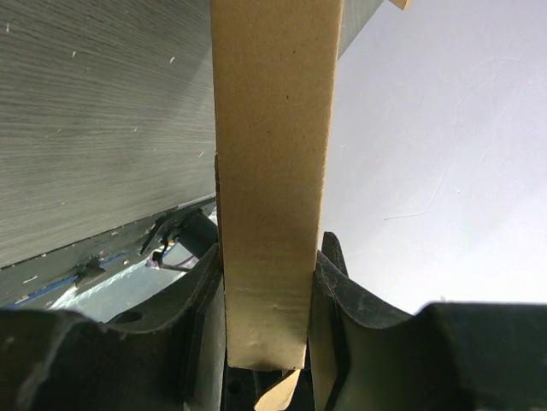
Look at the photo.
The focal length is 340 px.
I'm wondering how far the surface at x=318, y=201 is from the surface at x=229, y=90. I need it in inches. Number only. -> 1.5
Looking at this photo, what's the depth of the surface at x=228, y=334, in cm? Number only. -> 12.5
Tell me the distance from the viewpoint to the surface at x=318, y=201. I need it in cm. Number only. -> 9.6
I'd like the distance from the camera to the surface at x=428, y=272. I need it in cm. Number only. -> 77.5
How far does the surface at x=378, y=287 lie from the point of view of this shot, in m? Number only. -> 0.810
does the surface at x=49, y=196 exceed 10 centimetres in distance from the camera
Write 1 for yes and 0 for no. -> 1
